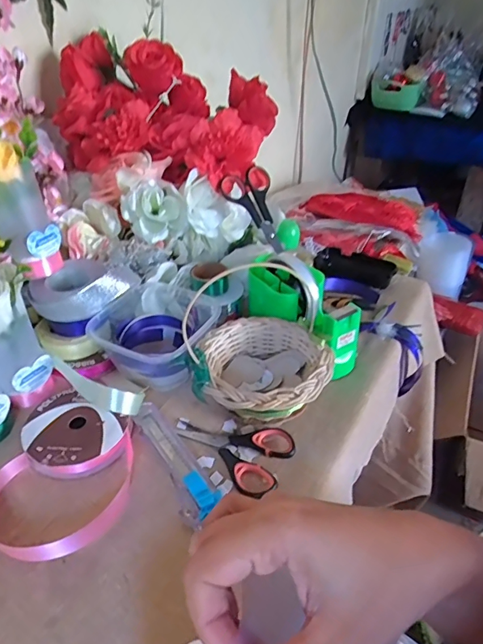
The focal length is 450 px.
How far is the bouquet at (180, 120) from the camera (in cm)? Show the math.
Endpoints: (59, 101), (273, 130)
Physical size ≈ 27.2 cm
Size in pixels = √((273 - 59)² + (130 - 101)²) = 216 px
Distance = focal length · physical size / size in pixels = 450 · 27.2 / 216 = 56.7 cm
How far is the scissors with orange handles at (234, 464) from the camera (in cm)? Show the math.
Endpoints: (178, 434), (295, 443)
Physical size ≈ 10.8 cm
Size in pixels = √((295 - 178)² + (443 - 434)²) = 117 px
Distance = focal length · physical size / size in pixels = 450 · 10.8 / 117 = 41.5 cm
